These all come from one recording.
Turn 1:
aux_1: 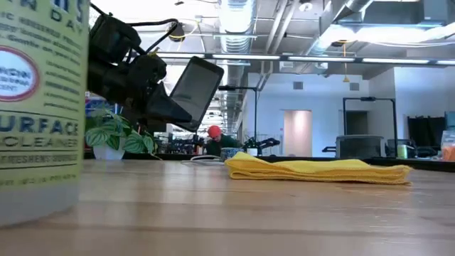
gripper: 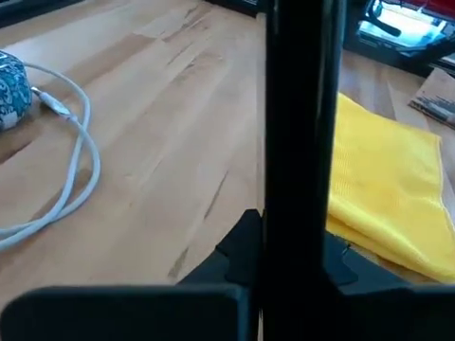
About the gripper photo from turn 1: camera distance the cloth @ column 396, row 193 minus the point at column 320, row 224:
7.5 inches
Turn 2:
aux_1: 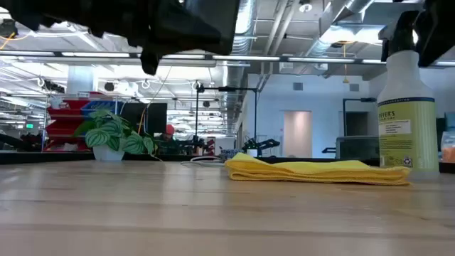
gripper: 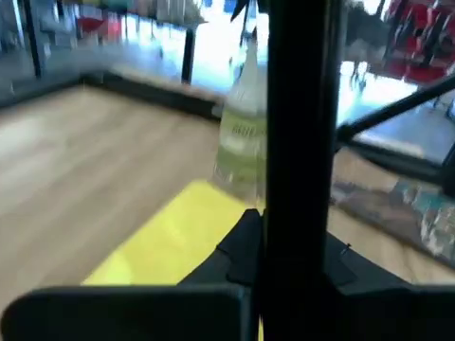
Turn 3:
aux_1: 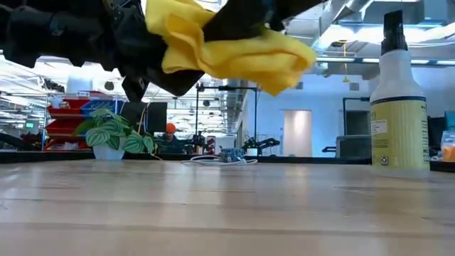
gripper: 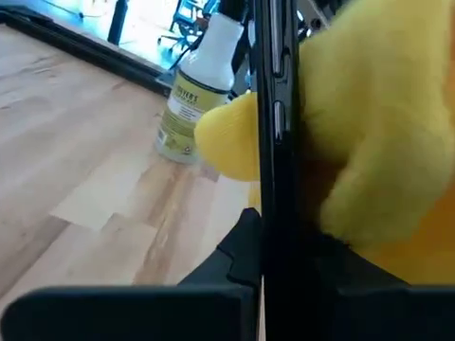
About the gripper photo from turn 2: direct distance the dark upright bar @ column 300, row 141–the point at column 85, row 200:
14.0 inches
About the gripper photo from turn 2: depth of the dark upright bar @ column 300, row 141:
2.1 inches
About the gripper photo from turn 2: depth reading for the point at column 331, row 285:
2.4 inches
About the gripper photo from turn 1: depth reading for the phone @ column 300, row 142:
2.3 inches
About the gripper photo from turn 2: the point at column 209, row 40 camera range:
156.7 inches
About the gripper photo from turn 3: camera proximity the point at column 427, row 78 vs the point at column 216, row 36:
the point at column 427, row 78
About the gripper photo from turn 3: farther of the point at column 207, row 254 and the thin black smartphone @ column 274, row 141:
the point at column 207, row 254
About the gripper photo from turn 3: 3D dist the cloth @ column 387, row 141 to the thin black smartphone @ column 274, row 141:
1.2 inches
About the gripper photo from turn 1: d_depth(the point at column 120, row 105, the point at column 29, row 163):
2.7 inches
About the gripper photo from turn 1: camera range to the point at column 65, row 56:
13.1 inches
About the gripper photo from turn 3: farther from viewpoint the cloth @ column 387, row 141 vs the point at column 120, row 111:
the point at column 120, row 111
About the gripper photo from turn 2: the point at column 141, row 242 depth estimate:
11.9 inches
